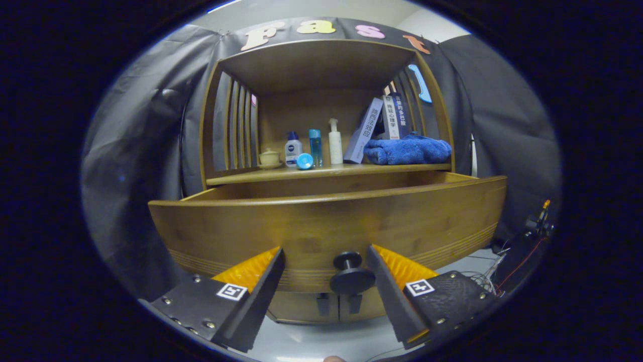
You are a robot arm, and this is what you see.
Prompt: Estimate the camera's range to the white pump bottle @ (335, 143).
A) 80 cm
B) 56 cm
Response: B

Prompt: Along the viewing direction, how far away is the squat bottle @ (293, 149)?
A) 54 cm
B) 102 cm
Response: A

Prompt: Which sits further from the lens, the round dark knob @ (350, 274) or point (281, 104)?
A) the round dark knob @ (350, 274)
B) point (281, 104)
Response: B

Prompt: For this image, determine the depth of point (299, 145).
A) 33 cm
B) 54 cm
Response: B

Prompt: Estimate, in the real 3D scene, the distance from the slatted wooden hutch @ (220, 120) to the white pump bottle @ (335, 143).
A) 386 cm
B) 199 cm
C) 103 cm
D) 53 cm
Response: D

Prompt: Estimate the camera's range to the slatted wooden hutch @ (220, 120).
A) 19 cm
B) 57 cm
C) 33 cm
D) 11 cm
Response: B

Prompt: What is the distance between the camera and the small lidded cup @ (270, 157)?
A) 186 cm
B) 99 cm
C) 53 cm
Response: C

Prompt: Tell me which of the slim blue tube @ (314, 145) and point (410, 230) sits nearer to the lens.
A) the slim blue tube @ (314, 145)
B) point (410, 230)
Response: B

